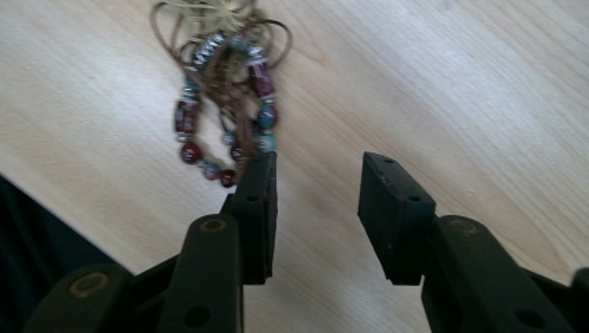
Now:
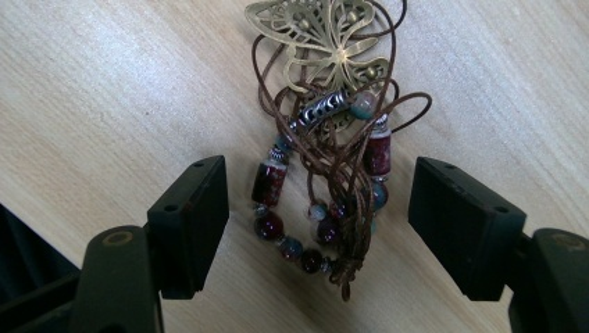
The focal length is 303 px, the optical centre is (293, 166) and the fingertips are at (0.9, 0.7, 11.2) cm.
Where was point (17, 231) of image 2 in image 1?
[7, 193]
